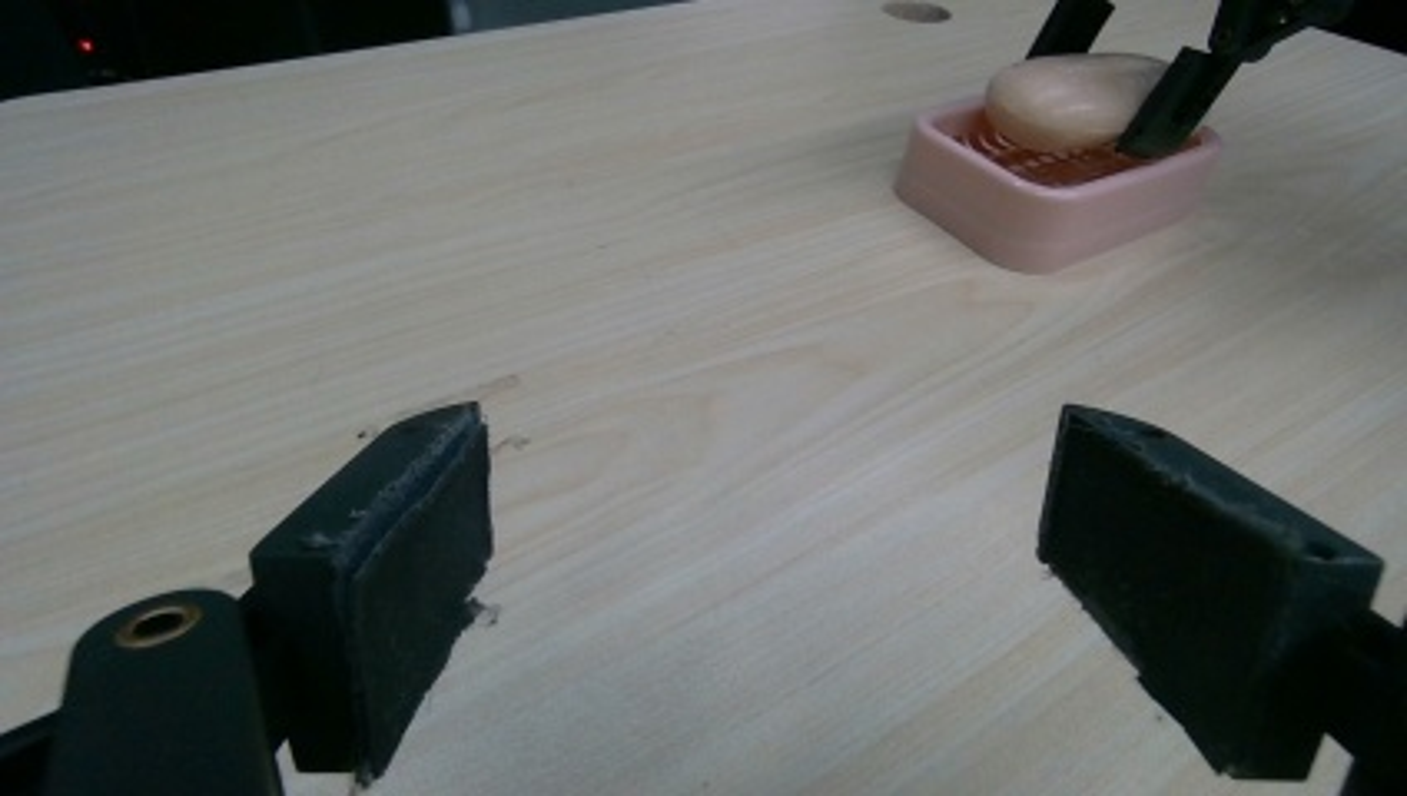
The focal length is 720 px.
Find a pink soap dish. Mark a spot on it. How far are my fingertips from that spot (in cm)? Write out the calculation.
Where the fingertips would meet: pixel (765, 446), depth ≈ 11.4 cm
Pink soap dish: pixel (1036, 207), depth ≈ 27.3 cm
Ahead = object depth - fingertip depth = 27.3 - 11.4 = 15.9 cm
Right of the fingertips ≈ 11.7 cm
Down from the fingertips ≈ -8.0 cm
Total distance = sqrt(ahead^2 + right^2 + down^2) = sqrt(15.9^2 + 11.7^2 + (-8.0)^2) = 21.3 cm
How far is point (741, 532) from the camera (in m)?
0.197
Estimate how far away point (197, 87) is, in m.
0.374
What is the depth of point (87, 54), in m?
0.746
